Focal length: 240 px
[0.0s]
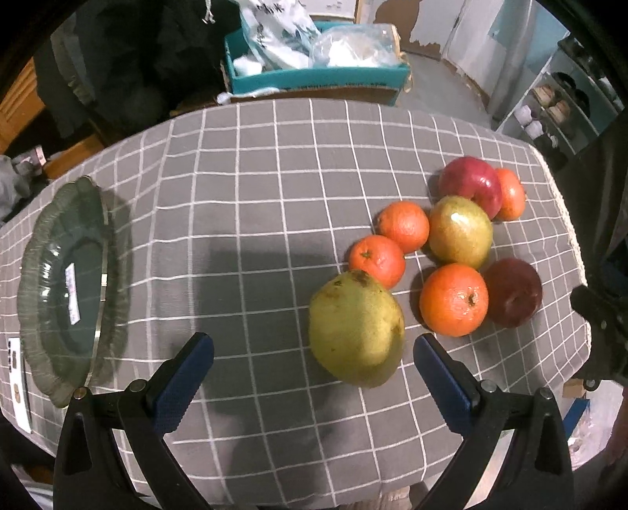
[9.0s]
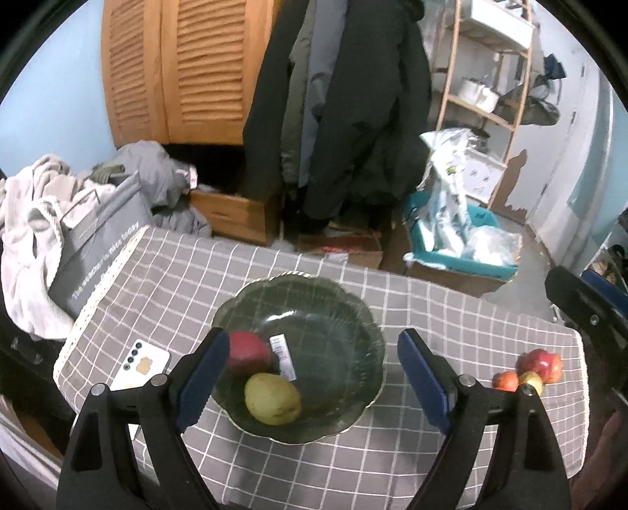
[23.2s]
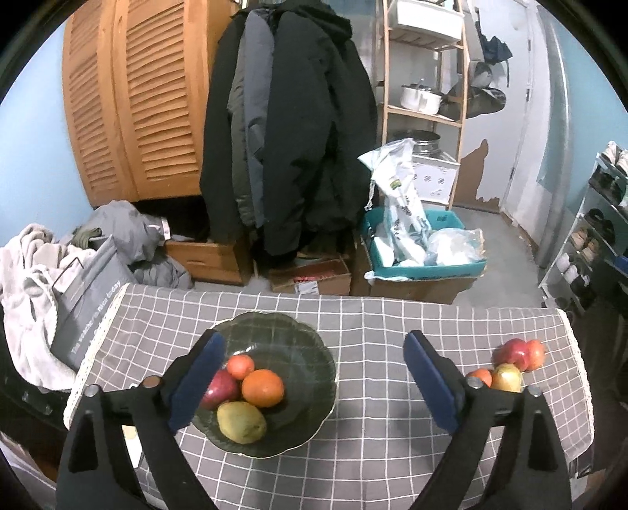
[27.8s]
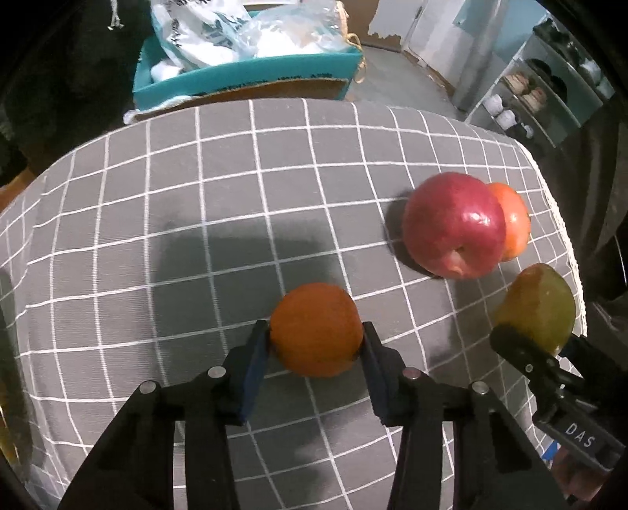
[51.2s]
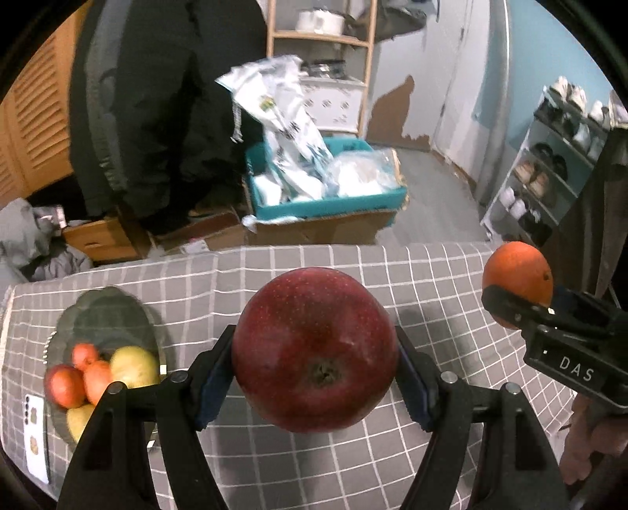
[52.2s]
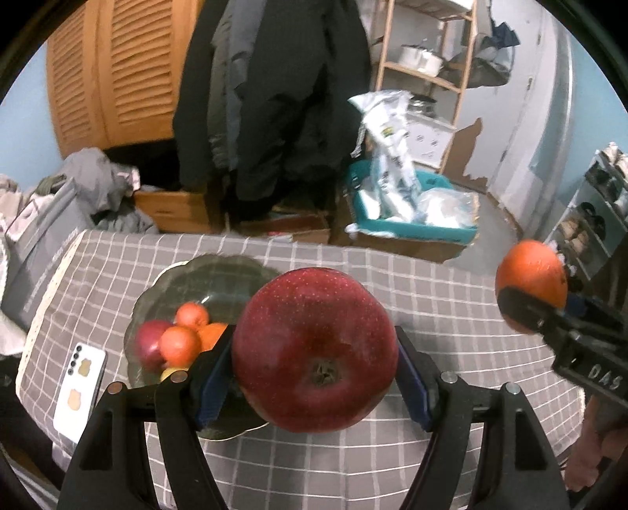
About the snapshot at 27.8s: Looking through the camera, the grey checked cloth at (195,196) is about 5.5 inches away.
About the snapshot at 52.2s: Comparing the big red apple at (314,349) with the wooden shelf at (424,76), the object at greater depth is the wooden shelf.
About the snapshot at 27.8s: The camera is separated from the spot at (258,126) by 5.9 inches.
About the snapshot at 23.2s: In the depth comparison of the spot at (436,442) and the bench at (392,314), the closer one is the spot at (436,442).
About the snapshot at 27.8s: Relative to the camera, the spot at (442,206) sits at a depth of 4.6 inches.
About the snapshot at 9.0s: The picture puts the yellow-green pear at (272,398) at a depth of 9.2 inches.
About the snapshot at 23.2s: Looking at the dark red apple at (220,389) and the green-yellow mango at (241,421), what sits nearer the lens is the green-yellow mango.
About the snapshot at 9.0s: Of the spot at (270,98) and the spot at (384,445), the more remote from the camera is the spot at (270,98).
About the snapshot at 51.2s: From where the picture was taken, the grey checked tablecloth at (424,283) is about 13.6 inches away.
